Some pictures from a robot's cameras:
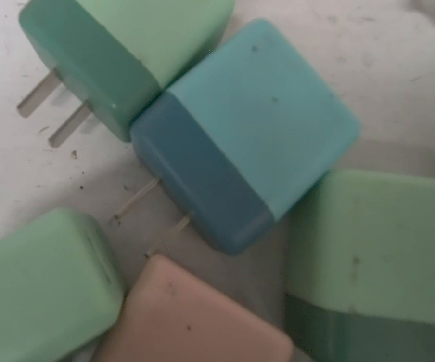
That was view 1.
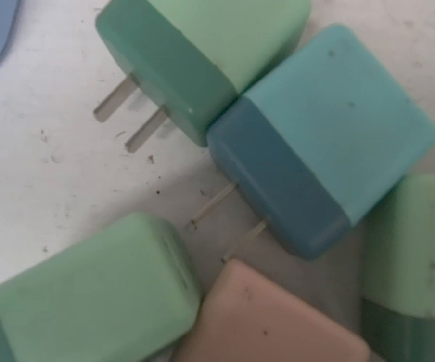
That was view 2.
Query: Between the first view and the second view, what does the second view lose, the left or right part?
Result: Right.
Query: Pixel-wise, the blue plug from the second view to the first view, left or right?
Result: Left.
